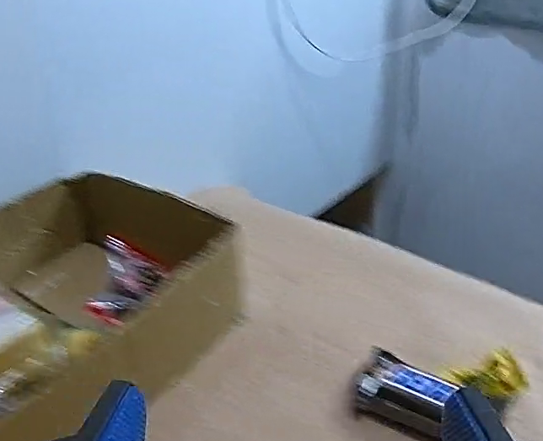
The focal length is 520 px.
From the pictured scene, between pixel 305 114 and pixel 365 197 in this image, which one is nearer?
pixel 305 114

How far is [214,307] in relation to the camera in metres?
0.286

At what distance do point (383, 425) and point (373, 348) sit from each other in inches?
2.19

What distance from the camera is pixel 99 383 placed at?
218mm

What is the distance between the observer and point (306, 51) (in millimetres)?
571

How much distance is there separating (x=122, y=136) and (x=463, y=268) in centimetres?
60.2

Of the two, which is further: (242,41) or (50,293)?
(242,41)

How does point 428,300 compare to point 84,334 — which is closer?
point 84,334

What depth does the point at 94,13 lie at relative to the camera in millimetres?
354

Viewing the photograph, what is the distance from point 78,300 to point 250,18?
0.314 metres

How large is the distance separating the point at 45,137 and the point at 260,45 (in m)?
0.246

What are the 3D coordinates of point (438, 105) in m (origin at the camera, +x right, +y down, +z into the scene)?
(0.245, -0.172, 0.728)

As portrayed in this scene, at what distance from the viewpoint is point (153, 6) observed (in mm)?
395

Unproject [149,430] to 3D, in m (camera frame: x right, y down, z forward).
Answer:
(-0.063, 0.105, 0.244)

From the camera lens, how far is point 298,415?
0.251 metres

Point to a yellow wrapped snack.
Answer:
(494, 373)

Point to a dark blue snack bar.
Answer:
(401, 392)

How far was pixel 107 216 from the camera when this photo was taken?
37.5cm

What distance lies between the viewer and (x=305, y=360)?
28.5 cm
